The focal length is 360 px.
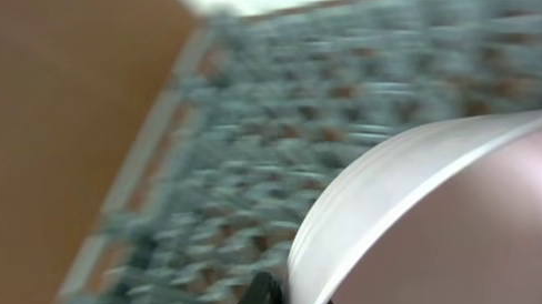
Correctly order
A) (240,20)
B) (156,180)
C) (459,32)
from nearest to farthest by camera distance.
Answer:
(459,32) → (156,180) → (240,20)

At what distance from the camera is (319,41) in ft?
1.426

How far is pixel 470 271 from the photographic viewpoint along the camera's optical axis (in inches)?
4.50

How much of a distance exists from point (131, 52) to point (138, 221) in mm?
307

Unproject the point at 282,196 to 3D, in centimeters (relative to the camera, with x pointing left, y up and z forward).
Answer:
(-1.2, -4.7, 37.3)

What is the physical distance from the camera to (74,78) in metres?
0.542

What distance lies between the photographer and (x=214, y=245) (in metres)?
0.402

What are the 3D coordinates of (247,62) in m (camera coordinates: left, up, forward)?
(0.032, 0.123, 0.503)

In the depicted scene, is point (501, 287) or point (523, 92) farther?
point (523, 92)

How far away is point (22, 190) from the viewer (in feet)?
1.665

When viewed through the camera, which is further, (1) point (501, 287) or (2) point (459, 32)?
(2) point (459, 32)

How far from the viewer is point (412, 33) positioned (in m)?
0.365

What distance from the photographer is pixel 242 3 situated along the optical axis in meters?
0.599

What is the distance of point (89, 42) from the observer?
551 millimetres

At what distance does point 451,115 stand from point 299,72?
7.43 inches

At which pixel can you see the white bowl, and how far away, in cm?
[444, 240], 11.4 cm

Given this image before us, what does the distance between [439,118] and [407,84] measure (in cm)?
5.3

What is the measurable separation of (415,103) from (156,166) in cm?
30.2
